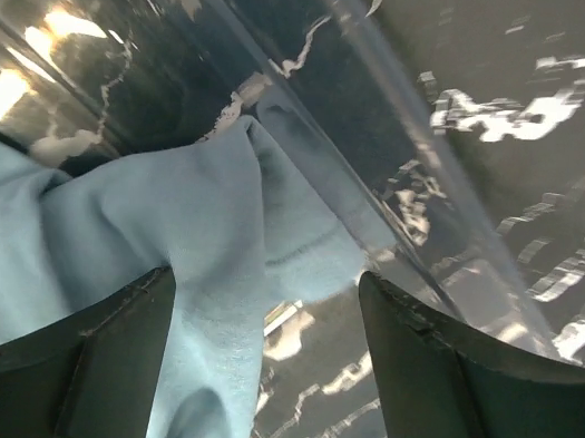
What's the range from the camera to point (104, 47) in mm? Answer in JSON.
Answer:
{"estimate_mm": 132}
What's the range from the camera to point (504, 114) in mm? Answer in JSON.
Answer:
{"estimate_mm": 182}
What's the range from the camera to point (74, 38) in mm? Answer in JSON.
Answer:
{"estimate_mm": 129}
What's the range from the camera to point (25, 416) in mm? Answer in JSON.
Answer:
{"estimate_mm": 59}
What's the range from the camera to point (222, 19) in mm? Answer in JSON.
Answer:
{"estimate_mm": 138}
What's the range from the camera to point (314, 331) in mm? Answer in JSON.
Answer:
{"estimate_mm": 208}
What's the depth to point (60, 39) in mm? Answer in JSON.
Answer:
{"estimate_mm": 128}
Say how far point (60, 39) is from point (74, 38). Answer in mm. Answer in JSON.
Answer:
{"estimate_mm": 4}
